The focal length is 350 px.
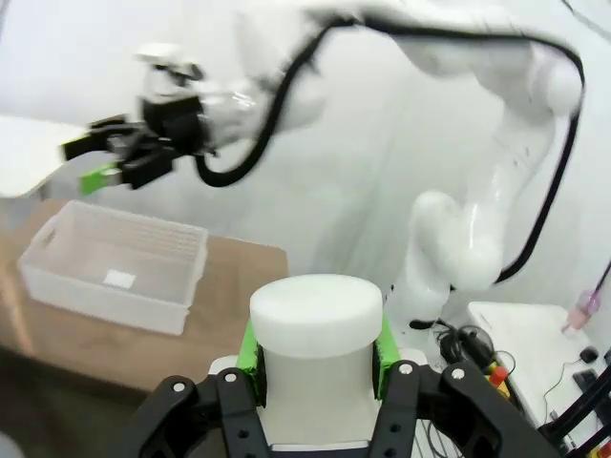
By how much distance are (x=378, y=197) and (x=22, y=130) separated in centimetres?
155.6

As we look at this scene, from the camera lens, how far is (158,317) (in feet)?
1.504

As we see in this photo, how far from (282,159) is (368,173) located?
38.7 cm

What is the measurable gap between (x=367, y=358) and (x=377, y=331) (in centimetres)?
1.1

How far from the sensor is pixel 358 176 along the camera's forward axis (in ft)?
4.930

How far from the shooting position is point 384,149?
145.4 cm

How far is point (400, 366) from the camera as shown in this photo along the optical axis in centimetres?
10.1

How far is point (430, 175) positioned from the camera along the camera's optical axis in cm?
147.0

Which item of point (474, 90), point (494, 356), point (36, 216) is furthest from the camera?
point (474, 90)

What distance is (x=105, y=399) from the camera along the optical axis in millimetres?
353

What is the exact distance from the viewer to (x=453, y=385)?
89 millimetres

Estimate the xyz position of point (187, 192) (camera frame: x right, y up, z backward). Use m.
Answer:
(-0.516, 0.180, -1.448)

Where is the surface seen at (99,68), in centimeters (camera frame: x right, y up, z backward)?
(-85.1, 68.3, -113.7)

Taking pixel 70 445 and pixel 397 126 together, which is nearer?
pixel 70 445

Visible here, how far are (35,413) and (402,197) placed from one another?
1520 mm

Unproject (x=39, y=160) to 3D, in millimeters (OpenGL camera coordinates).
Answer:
(-804, 219, -810)

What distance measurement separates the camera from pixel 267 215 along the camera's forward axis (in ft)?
5.058

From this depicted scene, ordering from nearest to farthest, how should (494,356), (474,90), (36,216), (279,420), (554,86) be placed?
(279,420), (554,86), (36,216), (494,356), (474,90)

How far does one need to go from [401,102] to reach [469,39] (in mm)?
1040

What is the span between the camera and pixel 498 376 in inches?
27.84

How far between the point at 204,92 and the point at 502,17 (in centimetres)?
44.1

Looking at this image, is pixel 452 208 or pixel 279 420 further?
pixel 452 208

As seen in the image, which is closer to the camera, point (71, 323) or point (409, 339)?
point (71, 323)
